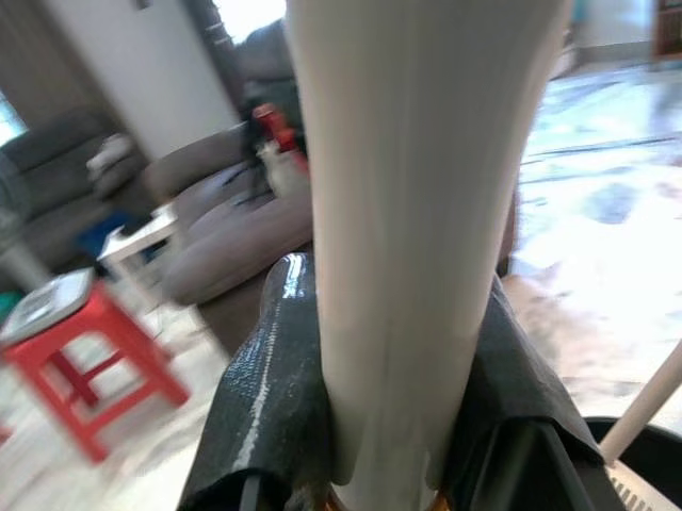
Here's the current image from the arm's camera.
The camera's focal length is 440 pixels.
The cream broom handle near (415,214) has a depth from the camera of 2.5 in.
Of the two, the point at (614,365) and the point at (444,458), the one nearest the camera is the point at (444,458).
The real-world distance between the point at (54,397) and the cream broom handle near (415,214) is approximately 52.8 in.
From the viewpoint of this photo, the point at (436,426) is 2.4 in away.
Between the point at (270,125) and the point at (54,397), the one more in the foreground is the point at (270,125).
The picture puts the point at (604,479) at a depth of 2.4 in.
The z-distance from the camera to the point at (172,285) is 33.0 in.
